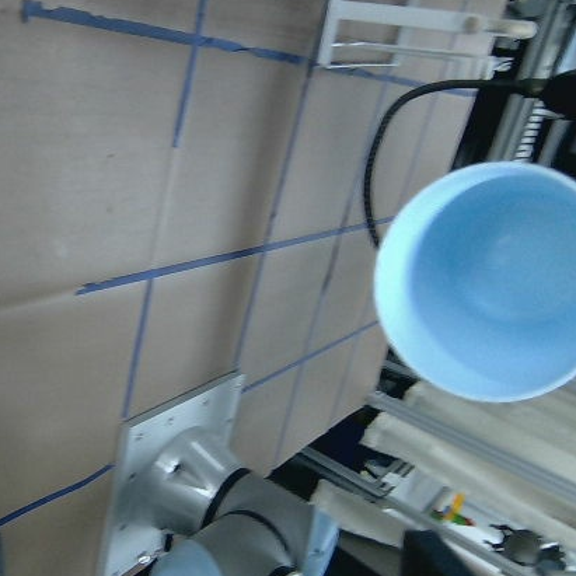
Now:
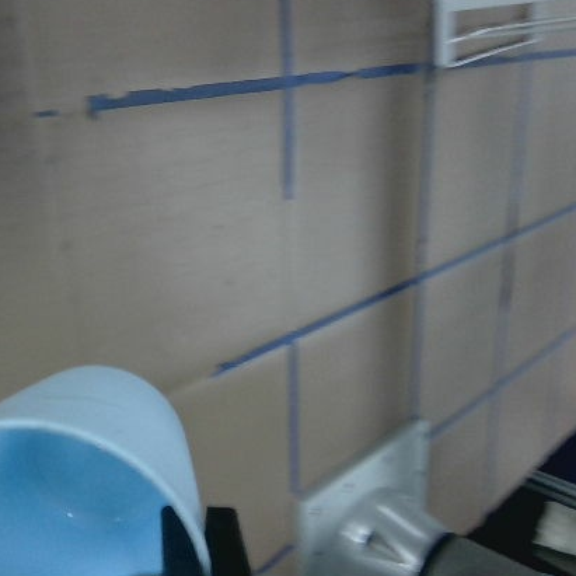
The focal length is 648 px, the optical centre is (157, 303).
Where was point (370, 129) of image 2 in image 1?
[253, 104]
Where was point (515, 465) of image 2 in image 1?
[303, 430]
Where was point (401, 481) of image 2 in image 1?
[213, 424]
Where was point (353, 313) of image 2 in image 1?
[206, 265]
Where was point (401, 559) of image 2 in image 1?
[203, 486]
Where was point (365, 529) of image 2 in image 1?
[175, 460]
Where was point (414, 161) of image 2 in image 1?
[281, 144]
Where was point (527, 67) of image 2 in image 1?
[384, 88]
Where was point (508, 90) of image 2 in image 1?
[365, 103]
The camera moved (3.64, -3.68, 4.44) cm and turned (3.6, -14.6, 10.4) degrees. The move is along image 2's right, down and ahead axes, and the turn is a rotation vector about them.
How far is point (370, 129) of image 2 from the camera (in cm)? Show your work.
In image 1: (253, 104)
Lens distortion: small
Without the rotation = (253, 104) rotated by (-3.6, 14.6, -10.4) degrees = (391, 106)
Disparity in y = 106 - 129 = -23 px
Pixels from centre = 106 - 303 = -197 px
Depth = (focal length · move down - pixels from centre · move ahead) / disparity = (648 · (-3.68) - (-197) · 4.44) / (-23) = (-2384.64 - (-874.68)) / (-23) = -1509.96 / (-23) = 65.7 cm
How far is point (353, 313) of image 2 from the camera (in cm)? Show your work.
In image 1: (206, 265)
Lens distortion: small
Without the rotation = (206, 265) rotated by (-3.6, 14.6, -10.4) degrees = (373, 281)
Disparity in y = 281 - 313 = -32 px
Pixels from centre = 281 - 303 = -22 px
Depth = (focal length · move down - pixels from centre · move ahead) / disparity = (648 · (-3.68) - (-22) · 4.44) / (-32) = (-2384.64 - (-97.68)) / (-32) = -2286.96 / (-32) = 71.5 cm
